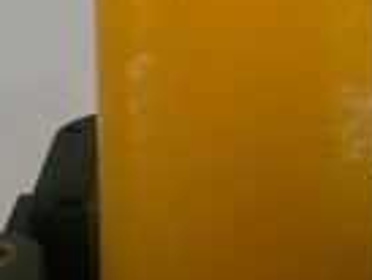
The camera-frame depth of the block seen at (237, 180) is 7.1 centimeters.
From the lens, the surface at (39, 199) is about 8.6 centimeters away.
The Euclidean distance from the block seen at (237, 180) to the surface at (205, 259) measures 1.0 centimeters.
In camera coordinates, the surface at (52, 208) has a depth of 8.3 centimeters.
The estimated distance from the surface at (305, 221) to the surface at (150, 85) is 2.5 centimeters.
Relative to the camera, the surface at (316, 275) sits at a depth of 7.3 centimeters.
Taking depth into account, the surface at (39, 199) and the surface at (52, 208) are 0.4 centimeters apart.
